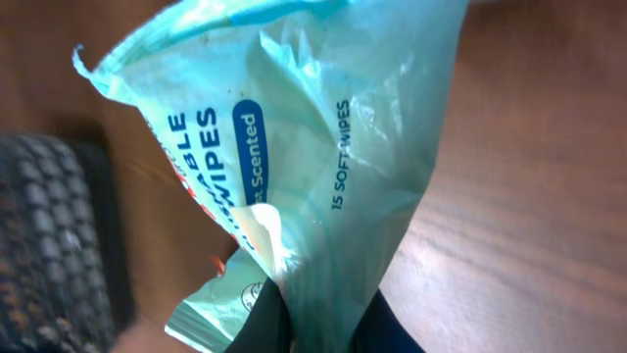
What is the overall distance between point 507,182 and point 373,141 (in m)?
0.17

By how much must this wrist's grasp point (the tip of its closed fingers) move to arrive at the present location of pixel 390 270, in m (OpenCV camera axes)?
(0.064, 0.041, 0.159)

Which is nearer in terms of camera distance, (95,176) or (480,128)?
(480,128)

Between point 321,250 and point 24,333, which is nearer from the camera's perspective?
point 321,250

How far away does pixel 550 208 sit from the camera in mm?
187

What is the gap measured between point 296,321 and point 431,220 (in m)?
0.18

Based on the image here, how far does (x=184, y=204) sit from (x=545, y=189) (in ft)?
1.16

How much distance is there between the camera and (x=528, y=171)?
7.43 inches

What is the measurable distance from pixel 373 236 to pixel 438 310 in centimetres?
21.1

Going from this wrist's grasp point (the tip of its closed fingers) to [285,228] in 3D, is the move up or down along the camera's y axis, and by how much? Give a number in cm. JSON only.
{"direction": "up", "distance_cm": 2.3}

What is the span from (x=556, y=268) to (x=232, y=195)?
0.691 feet

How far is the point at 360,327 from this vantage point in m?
0.06

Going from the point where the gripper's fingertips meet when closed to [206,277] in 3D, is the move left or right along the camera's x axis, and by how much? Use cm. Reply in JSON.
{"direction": "left", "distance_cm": 13.0}

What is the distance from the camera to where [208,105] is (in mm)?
81

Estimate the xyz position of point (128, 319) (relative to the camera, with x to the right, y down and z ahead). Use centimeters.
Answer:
(-30.3, 24.0, 52.4)

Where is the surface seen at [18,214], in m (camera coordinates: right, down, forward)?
(-0.340, 0.045, 0.366)

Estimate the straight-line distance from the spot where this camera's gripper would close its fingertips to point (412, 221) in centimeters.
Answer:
15.9

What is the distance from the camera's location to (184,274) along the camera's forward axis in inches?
16.59

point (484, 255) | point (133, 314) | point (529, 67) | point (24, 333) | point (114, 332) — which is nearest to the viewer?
point (529, 67)

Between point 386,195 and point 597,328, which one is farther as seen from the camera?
point 597,328

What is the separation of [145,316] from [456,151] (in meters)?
0.54

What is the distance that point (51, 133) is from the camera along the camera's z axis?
1.808 feet

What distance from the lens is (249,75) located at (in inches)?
3.13

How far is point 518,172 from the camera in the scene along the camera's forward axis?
19.2 centimetres

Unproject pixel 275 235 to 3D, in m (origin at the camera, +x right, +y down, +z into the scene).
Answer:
(-0.008, 0.013, 0.070)

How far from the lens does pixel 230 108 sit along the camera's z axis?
7.9cm

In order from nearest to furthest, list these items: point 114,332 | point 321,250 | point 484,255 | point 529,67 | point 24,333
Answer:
point 321,250, point 529,67, point 484,255, point 24,333, point 114,332
